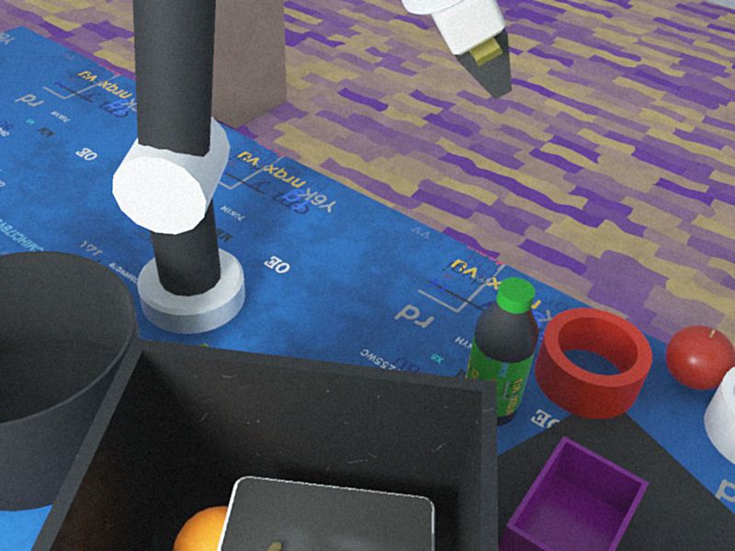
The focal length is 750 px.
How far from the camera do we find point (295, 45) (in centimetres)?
274.5

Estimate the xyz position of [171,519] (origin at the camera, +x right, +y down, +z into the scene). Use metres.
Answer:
(-0.161, 0.200, 0.618)

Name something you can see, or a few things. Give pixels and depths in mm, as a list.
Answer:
- bottle (505, 345): 636 mm

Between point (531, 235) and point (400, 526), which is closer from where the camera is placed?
point (400, 526)

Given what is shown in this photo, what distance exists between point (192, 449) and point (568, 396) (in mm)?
348

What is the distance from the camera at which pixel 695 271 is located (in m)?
1.899

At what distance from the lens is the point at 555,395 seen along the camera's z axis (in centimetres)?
72.3

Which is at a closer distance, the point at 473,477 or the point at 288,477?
the point at 473,477

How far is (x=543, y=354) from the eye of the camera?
2.388ft

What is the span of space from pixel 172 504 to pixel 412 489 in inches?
7.93

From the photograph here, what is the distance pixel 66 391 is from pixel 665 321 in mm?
1435

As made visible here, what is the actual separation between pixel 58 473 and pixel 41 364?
0.163 meters

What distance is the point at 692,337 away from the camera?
2.385ft

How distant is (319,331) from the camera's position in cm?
78.8

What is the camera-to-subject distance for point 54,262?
0.694m

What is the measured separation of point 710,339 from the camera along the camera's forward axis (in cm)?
72.1

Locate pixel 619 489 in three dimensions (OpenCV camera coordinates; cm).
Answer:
(21.0, 17.8, 62.8)

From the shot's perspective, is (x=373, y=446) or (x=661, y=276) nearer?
(x=373, y=446)
